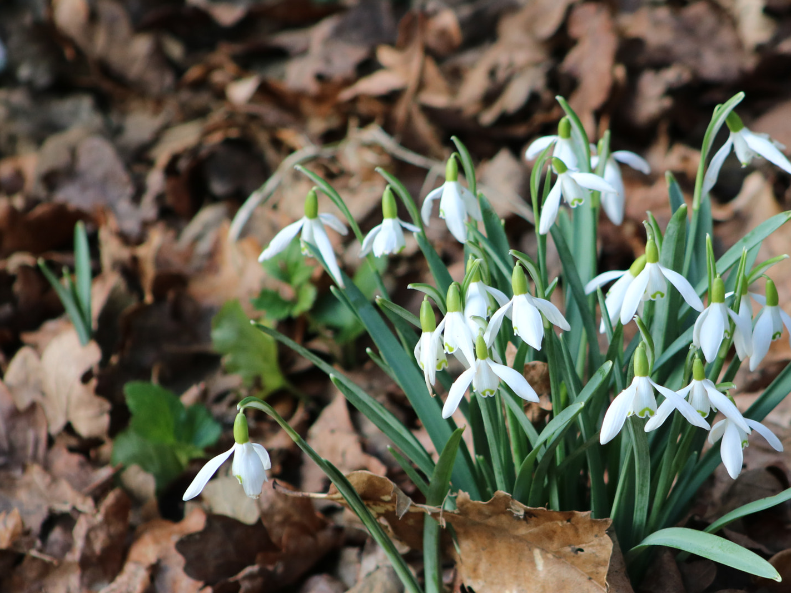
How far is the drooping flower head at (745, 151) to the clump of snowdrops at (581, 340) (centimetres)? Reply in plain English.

I get 9 centimetres.

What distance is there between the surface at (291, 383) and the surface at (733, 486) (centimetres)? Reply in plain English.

It comes to 23 centimetres.

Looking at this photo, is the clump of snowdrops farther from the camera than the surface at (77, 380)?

no

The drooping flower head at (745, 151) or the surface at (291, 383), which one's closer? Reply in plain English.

The drooping flower head at (745, 151) is the nearer one.

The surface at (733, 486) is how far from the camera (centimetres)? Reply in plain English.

Somewhere near 47 centimetres.

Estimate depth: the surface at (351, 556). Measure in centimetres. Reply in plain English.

The surface at (351, 556) sits about 48 centimetres away.

